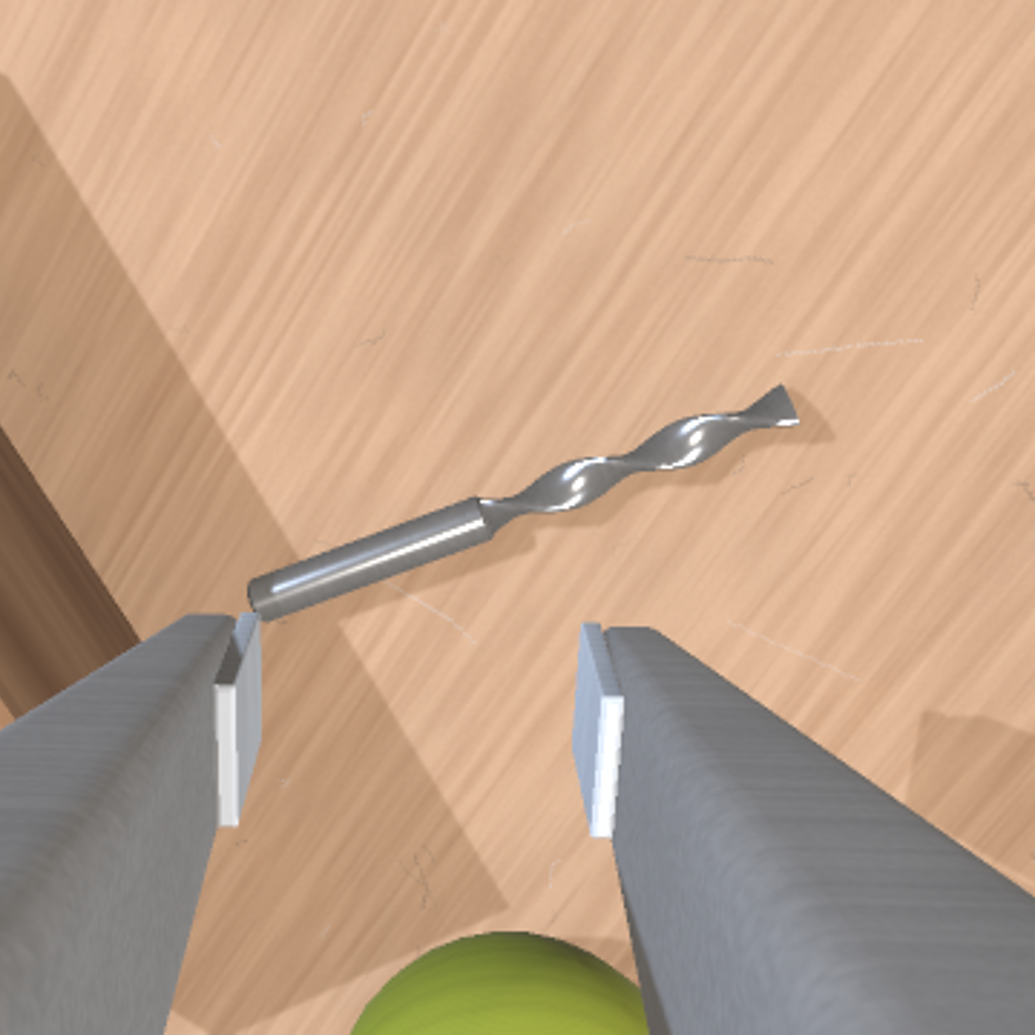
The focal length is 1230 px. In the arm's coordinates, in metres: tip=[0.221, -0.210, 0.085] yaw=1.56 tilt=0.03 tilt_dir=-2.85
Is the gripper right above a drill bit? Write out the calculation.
Drill bit: pixel (495, 513)
Going straight down, the gripper lands at: (424, 563)
Error right in the picture: about 0.011 m
Error up in the picture: about 0.008 m
Picture right, in the arm's axes = (cos(yaw), sin(yaw)) = (cos(1.56), sin(1.56)) = (0.011, 1.000)
Picture up, in the arm's axes = (-sin(yaw), cos(yaw)) = (-1.000, 0.011)
Move = error right * picture right + error up * picture up = 0.011 * (0.011, 1.000) + 0.008 * (-1.000, 0.011) = (-0.008, 0.011) m
New position = tip + move = (0.221, -0.210) + (-0.008, 0.011) = (0.213, -0.199) m
Length of the move = sqrt((-0.008)^2 + 0.011^2) = 0.014 m
Lined up (within 0.02 m)? 0.014 < 0.02, so yes
